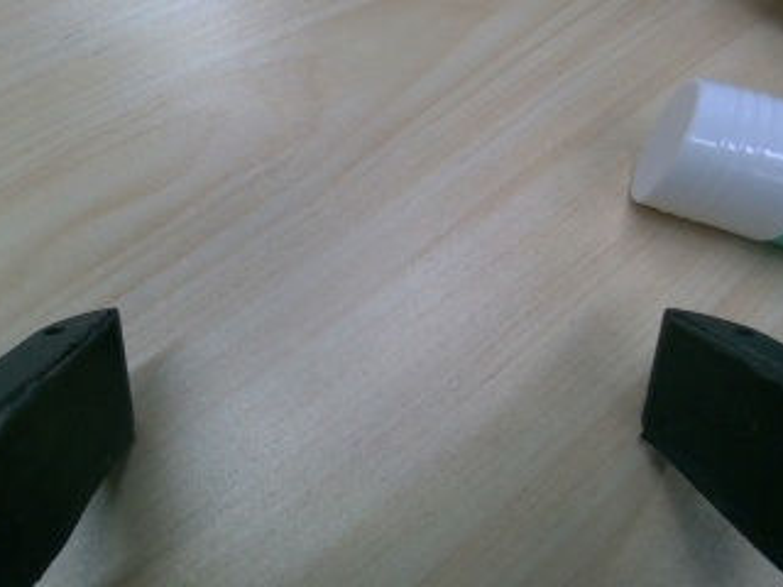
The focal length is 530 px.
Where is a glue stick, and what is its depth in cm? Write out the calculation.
Position in the image: (745, 162)
Endpoints: (738, 234), (774, 100)
Size in pixels = √((774 - 738)² + (234 - 100)²) = 139 px
Actual size ≈ 2.5 cm
Depth = focal length × actual size / size in pixels = 530 × 2.5 / 139 = 9.5 cm
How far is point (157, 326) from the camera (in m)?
0.108
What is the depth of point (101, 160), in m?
0.127
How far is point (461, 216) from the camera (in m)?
0.119
